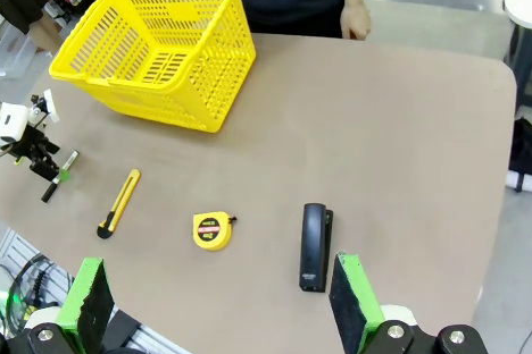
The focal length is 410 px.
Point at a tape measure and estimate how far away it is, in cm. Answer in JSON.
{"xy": [212, 226], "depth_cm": 62.7}
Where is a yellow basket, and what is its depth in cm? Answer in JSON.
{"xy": [161, 49], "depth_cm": 93.0}
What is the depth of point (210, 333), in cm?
55.8
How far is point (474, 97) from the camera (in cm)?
55.6
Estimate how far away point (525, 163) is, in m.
1.187
